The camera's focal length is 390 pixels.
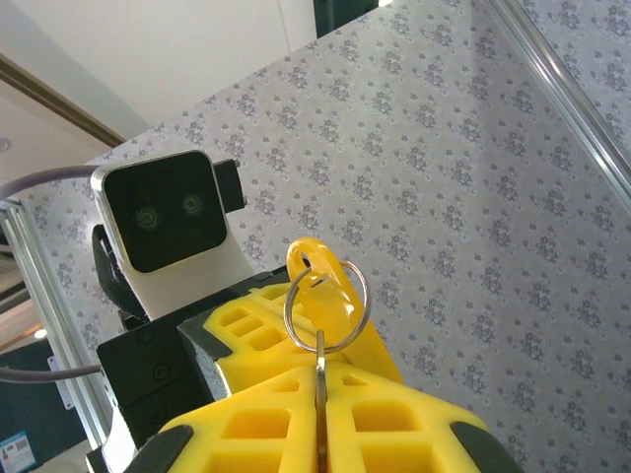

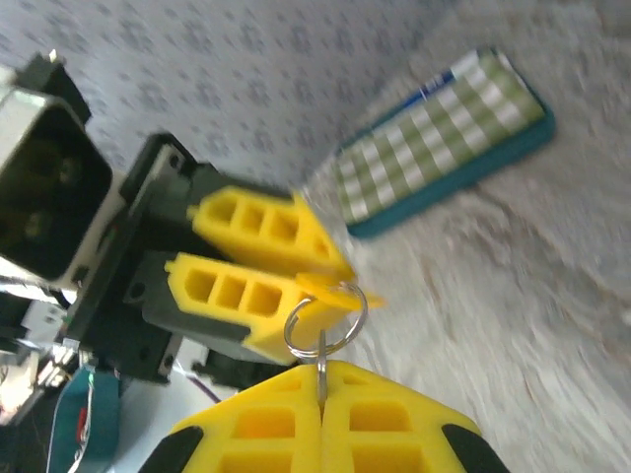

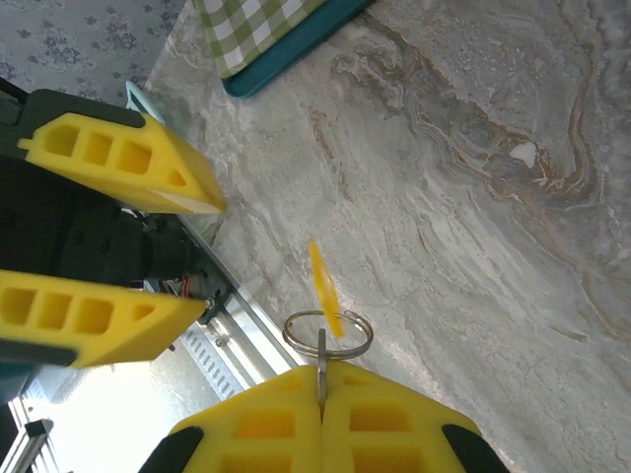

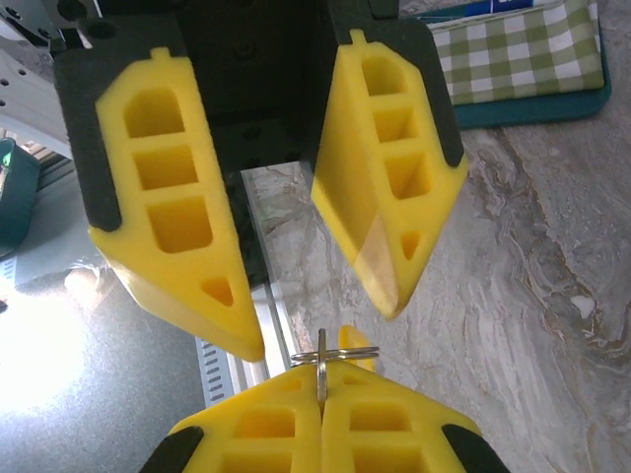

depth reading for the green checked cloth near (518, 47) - 50.4 cm.
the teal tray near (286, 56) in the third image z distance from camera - 45.0 cm.
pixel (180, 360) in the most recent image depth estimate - 49.5 cm.
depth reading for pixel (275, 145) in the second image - 73.3 cm.
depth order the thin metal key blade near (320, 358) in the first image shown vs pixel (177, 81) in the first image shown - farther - Pixel (177, 81) in the first image shown.
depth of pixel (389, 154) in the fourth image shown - 8.6 cm.
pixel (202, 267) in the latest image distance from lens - 7.3 cm.
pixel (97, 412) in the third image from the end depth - 75.7 cm.
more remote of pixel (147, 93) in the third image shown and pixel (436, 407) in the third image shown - Pixel (147, 93) in the third image shown.
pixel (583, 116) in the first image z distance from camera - 69.6 cm.
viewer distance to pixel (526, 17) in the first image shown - 73.0 cm.
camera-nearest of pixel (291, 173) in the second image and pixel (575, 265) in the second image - Pixel (575, 265) in the second image.
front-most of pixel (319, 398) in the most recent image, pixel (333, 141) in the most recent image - Pixel (319, 398) in the most recent image.
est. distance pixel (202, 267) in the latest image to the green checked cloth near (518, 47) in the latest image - 57.8 cm.
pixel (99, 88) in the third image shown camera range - 62.0 cm.
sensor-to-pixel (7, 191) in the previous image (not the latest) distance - 13.5 cm.
